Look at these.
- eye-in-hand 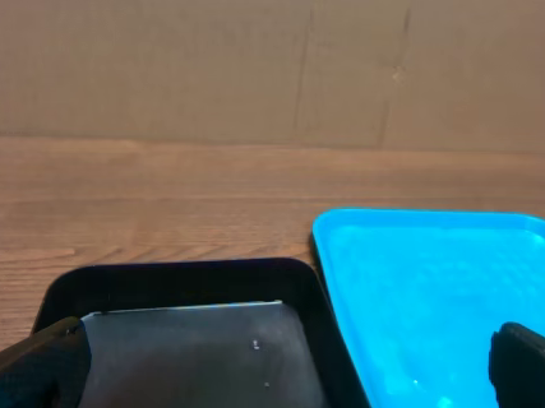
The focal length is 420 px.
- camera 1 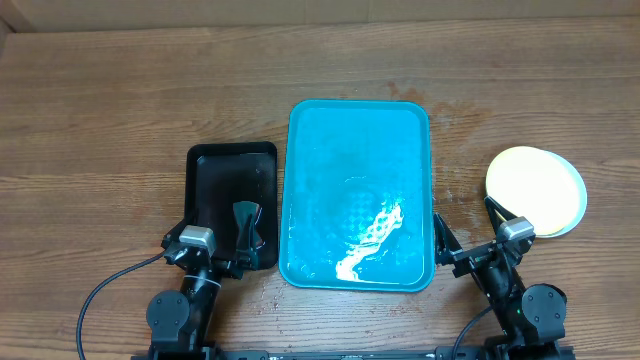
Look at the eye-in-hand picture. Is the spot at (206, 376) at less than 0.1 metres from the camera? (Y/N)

N

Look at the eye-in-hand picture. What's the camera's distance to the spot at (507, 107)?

Depth: 0.675 metres.

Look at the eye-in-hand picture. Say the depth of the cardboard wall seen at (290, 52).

I'd estimate 0.572 metres.

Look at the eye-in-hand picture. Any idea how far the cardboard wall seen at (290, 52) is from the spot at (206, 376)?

Just about 0.444 metres.

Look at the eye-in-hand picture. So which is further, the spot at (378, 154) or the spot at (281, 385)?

The spot at (378, 154) is further.

